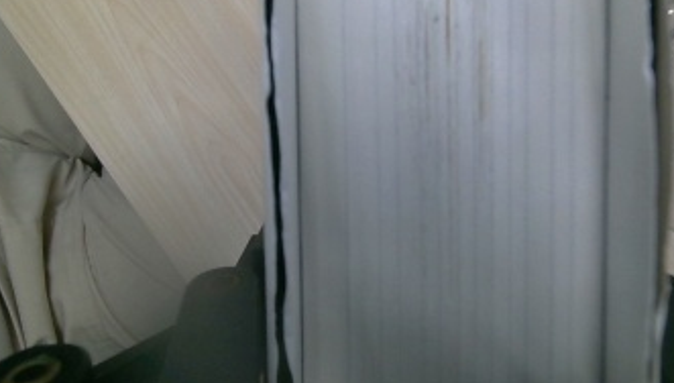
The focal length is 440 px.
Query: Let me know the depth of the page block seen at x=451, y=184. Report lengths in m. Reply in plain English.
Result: Its depth is about 0.059 m.
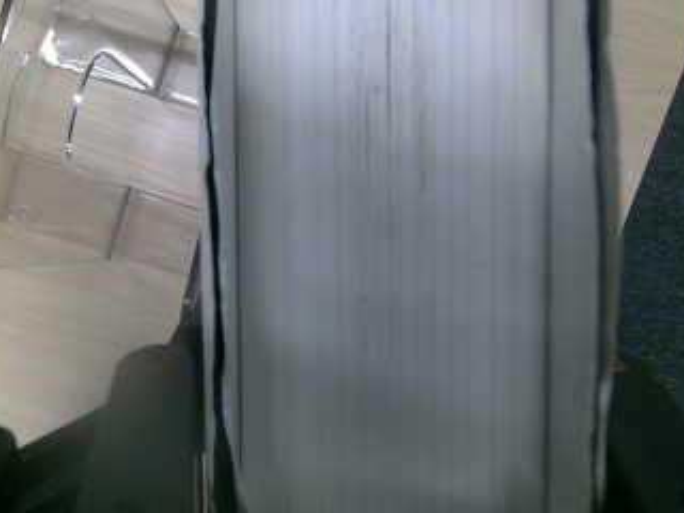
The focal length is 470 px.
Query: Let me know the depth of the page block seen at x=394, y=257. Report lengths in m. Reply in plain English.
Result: Its depth is about 0.062 m.
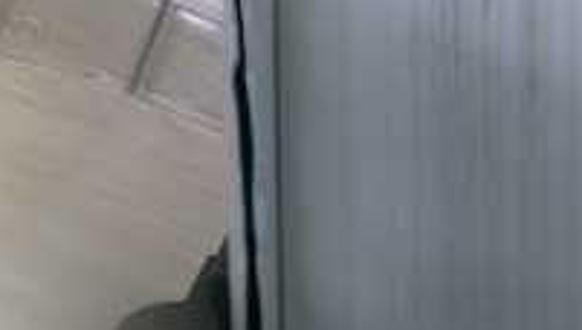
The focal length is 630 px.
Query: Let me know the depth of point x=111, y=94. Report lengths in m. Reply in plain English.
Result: Its depth is about 0.308 m.
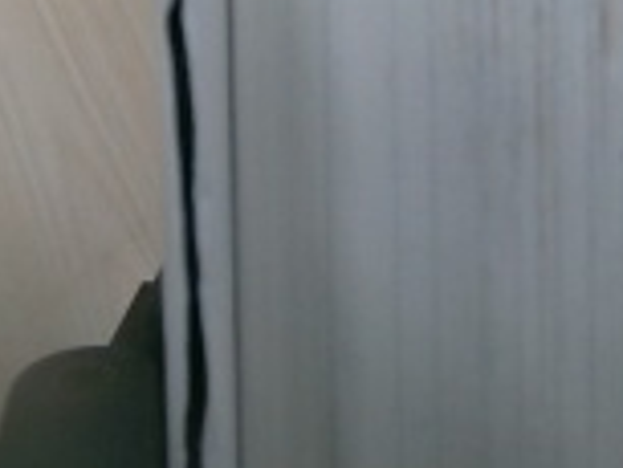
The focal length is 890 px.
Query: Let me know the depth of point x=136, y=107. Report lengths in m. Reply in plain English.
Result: Its depth is about 0.293 m.
